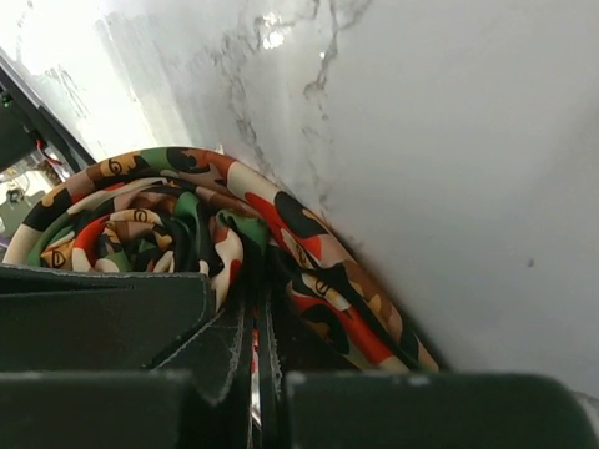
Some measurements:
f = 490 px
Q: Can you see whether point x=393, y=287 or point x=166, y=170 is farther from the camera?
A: point x=166, y=170
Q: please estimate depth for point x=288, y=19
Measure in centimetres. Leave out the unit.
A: 6.6
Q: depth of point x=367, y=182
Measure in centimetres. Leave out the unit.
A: 7.8
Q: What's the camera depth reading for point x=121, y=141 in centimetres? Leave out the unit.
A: 21.8
